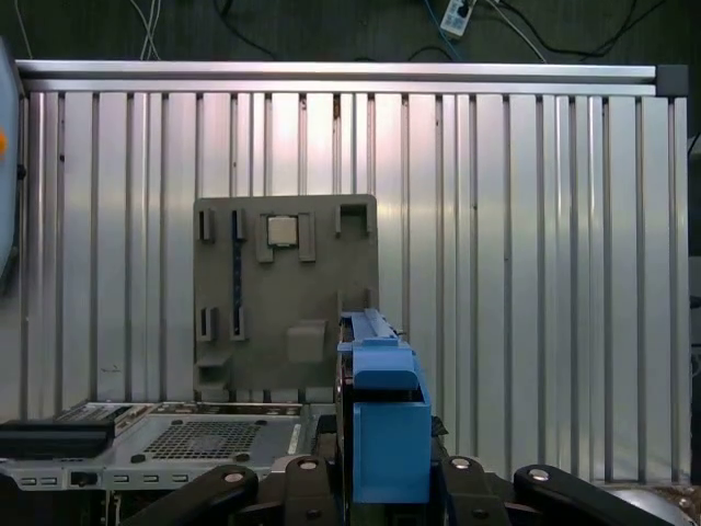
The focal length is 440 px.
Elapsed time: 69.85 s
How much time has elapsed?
The elapsed time is 69.85 s.

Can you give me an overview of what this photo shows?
A ribbed silvery metal work surface is seen from above, with a grey fixture holding a few small parts on it. At the bottom are a blue and black gripper and part of an open metal case with a perforated panel. Cables lie on the dark floor beyond the top edge of the surface.

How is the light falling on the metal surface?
It is uneven, with a bright, slightly pinkish glare near the top of the ribbed metal.

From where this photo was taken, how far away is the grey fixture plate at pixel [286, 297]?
Roughly 492 mm.

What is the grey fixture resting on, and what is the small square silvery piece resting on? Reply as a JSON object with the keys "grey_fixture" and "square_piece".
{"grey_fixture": "on the ribbed metal surface", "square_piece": "on the grey fixture"}

